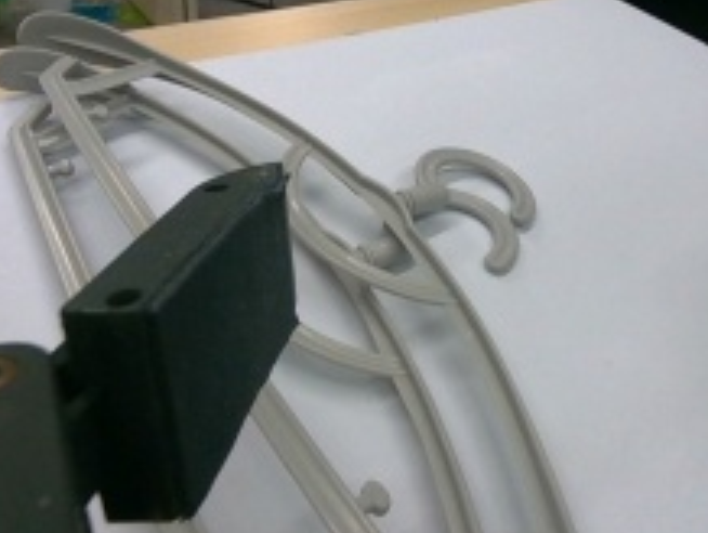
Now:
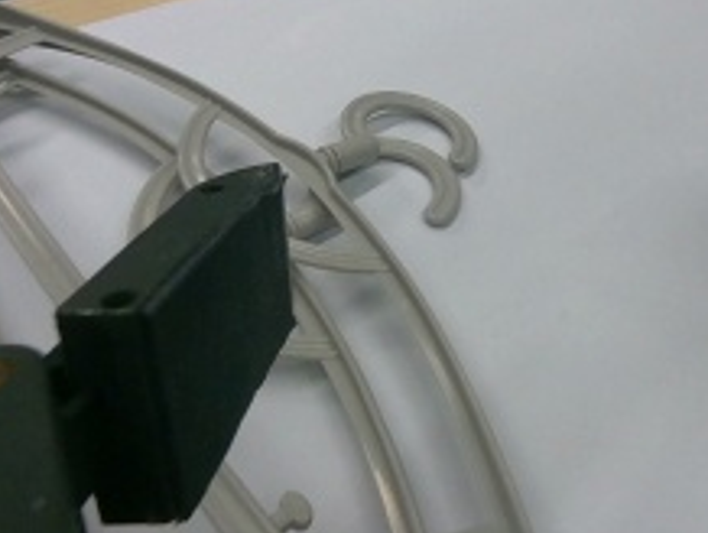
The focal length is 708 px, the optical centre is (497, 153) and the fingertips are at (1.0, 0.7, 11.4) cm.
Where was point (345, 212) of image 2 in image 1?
[419, 249]
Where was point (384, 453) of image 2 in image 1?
[447, 464]
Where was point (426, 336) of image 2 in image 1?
[487, 363]
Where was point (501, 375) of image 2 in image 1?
[554, 407]
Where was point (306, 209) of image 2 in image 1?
[385, 243]
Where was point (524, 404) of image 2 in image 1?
[573, 434]
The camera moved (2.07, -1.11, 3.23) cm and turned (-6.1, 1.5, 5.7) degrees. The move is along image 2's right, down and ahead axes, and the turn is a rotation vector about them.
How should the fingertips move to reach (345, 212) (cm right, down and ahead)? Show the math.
Same point in image 1: (419, 249)
Lens distortion: small
Corrected for the turn = (419, 249) rotated by (6.1, -1.5, -5.7) degrees = (407, 181)
Shift in x = 407 - 345 = 62 px
Pixels from centre = 407 - 497 = -90 px
Depth = (focal length * move right - pixels from centre * move ahead) / shift = (708 * 2.07 - (-90) * 3.23) / 62 = (1465.56 - (-290.7)) / 62 = 1756.26 / 62 = 28.3 cm
Right of the camera = (x - centre x) * depth / focal length = (345 - 497) * 28.3 / 708 = -6.1 cm
Down from the camera = (y - centre y) * depth / focal length = (212 - 153) * 28.3 / 708 = 2.4 cm
Offset = (right, down, depth) - fingertips = (-6.1, 2.4, 28.3) - (1.0, 0.7, 11.4) = (-7.1, 1.7, 16.9) cm
Between the fingers? no
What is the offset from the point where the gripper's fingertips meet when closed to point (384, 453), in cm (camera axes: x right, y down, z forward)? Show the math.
Same point in image 1: (447, 464)
Lens distortion: small
Corrected for the turn = (447, 464) rotated by (6.1, -1.5, -5.7) degrees = (457, 382)
Shift in x = 457 - 384 = 73 px
Pixels from centre = 457 - 497 = -40 px
Depth = (focal length * move right - pixels from centre * move ahead) / shift = (708 * 2.07 - (-40) * 3.23) / 73 = (1465.56 - (-129.2)) / 73 = 1594.76 / 73 = 21.8 cm
Right of the camera = (x - centre x) * depth / focal length = (384 - 497) * 21.8 / 708 = -3.5 cm
Down from the camera = (y - centre y) * depth / focal length = (453 - 153) * 21.8 / 708 = 9.2 cm
Offset = (right, down, depth) - fingertips = (-3.5, 9.2, 21.8) - (1.0, 0.7, 11.4) = (-4.5, 8.5, 10.4) cm
Between the fingers? no
